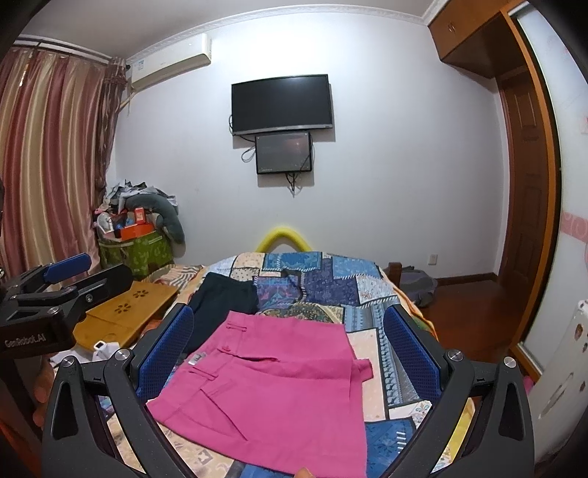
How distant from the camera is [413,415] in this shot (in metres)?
0.247

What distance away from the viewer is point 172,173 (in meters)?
1.704

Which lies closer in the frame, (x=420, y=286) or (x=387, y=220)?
(x=420, y=286)

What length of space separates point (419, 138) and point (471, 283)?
143.3 centimetres

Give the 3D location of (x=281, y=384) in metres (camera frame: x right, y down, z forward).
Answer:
(-0.010, 0.252, 0.353)

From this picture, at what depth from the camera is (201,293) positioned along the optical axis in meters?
0.680

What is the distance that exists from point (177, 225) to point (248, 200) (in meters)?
0.643

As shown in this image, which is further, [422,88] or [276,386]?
[422,88]

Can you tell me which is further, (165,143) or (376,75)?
(165,143)

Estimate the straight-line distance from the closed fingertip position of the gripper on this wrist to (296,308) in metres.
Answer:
0.542

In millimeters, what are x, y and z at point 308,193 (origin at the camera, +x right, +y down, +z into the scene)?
(155, -364, 1631)

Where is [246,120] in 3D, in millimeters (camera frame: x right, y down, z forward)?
(-300, -894, 1464)

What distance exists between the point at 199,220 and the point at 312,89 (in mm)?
1367

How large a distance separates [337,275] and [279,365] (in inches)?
19.24

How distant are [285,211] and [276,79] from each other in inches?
40.53

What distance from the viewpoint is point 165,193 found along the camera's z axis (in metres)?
1.758

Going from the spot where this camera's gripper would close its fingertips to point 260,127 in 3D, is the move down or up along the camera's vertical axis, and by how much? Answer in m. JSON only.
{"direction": "up", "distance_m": 0.865}

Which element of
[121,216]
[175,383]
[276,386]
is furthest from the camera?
[121,216]

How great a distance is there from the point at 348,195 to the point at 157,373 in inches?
65.34

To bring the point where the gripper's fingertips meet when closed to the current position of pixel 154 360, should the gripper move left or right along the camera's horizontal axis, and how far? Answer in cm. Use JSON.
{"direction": "left", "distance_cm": 5.6}

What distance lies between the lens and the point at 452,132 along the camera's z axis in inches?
52.45

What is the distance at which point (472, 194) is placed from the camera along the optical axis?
56.89 inches

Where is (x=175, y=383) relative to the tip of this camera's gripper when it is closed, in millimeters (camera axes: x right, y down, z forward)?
(-179, 185, 150)

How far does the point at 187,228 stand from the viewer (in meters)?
1.821

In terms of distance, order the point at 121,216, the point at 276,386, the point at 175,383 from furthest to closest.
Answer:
the point at 121,216 → the point at 276,386 → the point at 175,383

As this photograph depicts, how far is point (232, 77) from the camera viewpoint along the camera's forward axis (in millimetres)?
1428

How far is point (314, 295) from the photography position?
2.562 ft
